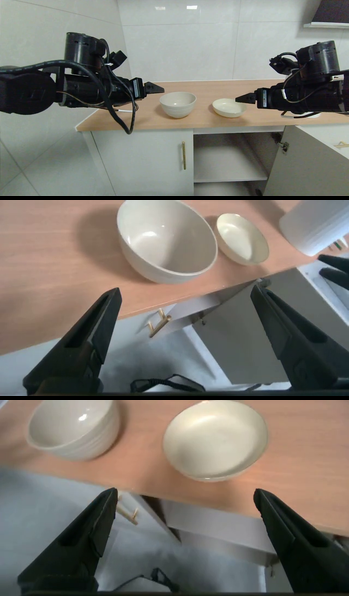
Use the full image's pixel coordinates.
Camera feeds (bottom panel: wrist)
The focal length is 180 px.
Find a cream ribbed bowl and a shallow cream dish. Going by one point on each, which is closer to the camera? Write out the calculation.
Cream ribbed bowl: at (73, 426), depth ≈ 33.6 cm
Shallow cream dish: at (215, 438), depth ≈ 30.3 cm
Compare the depths: 30.3 < 33.6
Closer: shallow cream dish
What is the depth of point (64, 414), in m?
0.327
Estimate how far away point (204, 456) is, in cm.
29.5
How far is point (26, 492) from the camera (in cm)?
56.4
